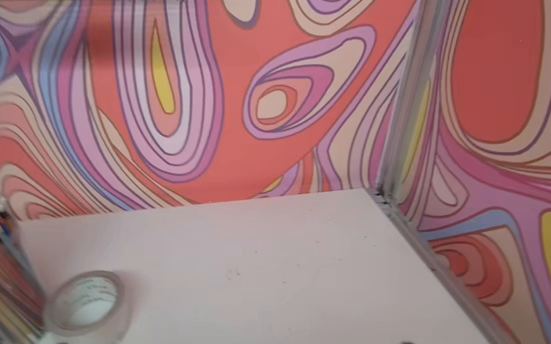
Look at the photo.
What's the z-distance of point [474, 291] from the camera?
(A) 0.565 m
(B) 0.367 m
A
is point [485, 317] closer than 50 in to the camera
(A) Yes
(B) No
A
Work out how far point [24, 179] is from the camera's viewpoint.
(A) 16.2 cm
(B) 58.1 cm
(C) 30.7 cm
B
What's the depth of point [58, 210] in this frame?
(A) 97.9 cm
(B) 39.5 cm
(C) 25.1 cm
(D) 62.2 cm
D
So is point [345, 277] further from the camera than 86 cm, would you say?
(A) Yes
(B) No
B
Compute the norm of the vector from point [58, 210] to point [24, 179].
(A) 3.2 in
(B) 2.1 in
A
